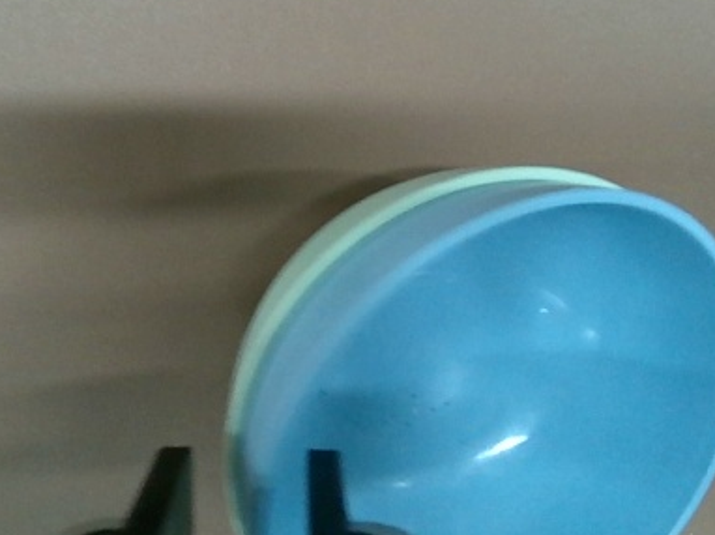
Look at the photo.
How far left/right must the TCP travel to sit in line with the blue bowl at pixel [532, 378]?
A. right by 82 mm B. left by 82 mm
A.
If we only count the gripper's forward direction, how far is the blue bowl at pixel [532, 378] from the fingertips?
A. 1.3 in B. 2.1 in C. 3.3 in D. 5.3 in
B.
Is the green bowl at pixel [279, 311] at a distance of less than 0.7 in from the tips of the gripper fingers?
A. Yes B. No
B.
